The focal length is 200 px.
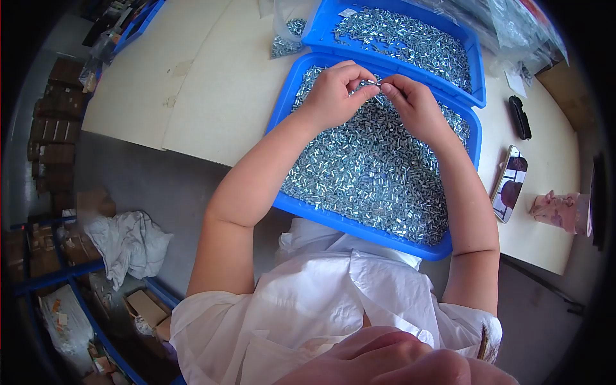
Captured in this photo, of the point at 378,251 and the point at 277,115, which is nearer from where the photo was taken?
the point at 277,115

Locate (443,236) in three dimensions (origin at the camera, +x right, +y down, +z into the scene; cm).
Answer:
(25.3, 6.4, 29.0)

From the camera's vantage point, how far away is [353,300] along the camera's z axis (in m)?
0.208

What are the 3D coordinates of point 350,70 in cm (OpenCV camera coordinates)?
(5.8, -16.2, 20.3)

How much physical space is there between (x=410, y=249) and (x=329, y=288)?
162mm

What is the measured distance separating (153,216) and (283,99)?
1777mm

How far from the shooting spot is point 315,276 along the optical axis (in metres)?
0.247

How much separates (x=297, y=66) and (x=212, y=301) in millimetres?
388

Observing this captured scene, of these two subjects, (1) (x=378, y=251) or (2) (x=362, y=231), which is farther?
(1) (x=378, y=251)

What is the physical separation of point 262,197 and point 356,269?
171 mm

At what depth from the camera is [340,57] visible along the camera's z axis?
0.296 meters

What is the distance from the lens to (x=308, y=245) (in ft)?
1.538

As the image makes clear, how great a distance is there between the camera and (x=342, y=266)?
0.894ft

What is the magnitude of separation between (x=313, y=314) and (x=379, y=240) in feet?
0.564

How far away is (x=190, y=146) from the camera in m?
0.396

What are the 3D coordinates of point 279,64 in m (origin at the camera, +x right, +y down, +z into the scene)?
(-0.052, -0.292, 0.348)

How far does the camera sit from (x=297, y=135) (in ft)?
0.828

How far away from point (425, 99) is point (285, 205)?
272 mm

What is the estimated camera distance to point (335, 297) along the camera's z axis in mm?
221

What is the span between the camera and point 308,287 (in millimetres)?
226

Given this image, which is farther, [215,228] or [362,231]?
[362,231]
